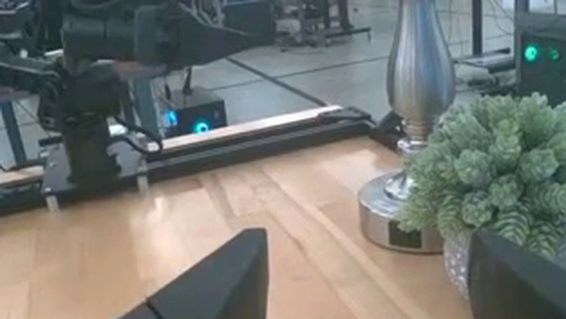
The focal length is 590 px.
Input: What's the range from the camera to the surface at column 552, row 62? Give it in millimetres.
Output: about 3383 mm
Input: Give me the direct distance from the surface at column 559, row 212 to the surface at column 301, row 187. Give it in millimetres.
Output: about 378 mm
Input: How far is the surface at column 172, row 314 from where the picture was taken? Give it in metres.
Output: about 0.074 m
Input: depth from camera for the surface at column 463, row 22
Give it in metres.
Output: about 4.577 m
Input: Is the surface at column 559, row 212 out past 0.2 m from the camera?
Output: yes
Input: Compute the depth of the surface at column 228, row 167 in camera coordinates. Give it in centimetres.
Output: about 79.8 cm
